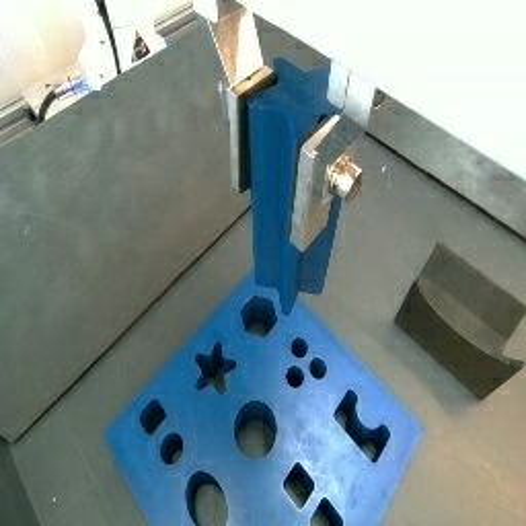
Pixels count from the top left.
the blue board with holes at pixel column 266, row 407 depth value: 33.7 centimeters.
